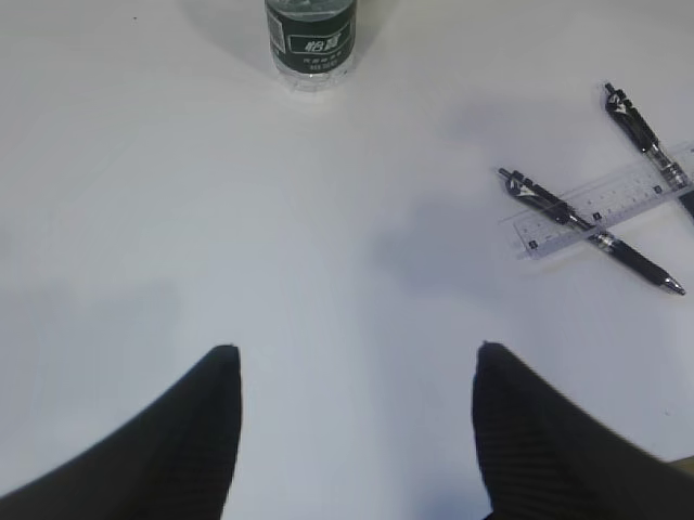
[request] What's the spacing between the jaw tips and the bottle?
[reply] about 26.2 cm
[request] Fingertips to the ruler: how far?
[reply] about 33.9 cm
